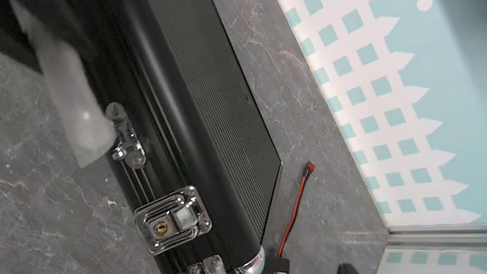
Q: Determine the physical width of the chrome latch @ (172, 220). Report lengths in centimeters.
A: 3.6
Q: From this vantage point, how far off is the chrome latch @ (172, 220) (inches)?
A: 6.2
